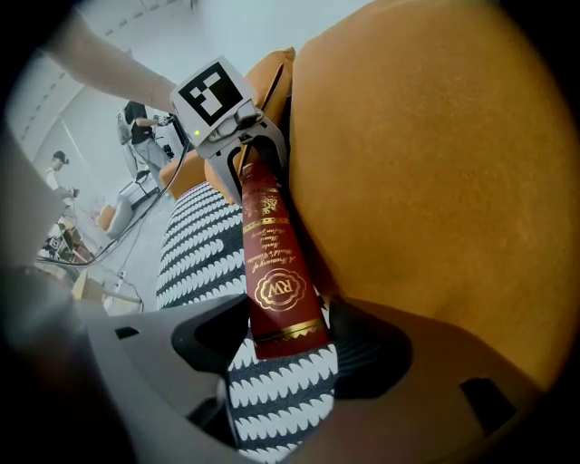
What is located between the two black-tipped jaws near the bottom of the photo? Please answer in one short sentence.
A dark red, book-like object with gold lettering is between the jaws.
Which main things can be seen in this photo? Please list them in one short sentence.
The photo shows a dark red book, orange cushions, a black and white patterned fabric, two grippers, a cable and people in the background.
Estimate the camera's range to the point at 283,286. Use cm. Roughly is fine. Format: JSON
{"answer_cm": 9}
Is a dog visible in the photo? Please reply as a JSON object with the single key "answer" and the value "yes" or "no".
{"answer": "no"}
Between the point at 204,304 and the point at 286,131, which is nearer the lens? Format: JSON
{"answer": "point at 204,304"}
Would you say the book at 273,264 sits under 14cm away from the camera? Format: JSON
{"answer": true}
